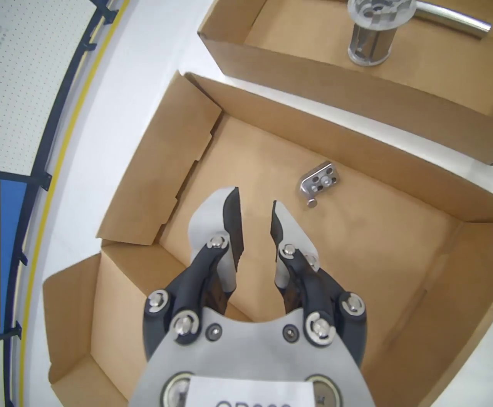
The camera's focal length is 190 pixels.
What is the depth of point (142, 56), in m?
0.322
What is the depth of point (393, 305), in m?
0.167
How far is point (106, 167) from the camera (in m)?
0.352
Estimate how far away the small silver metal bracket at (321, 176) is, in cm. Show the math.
Actual span ~ 4.5 cm
Edge pixels: (303, 197), (333, 164)
Apparent span = sqrt((333 - 303)**2 + (197 - 164)**2) = 45 px
Distance from the camera = focal length * actual span / apparent span = 190 * 4.5 / 45 = 19.0 cm
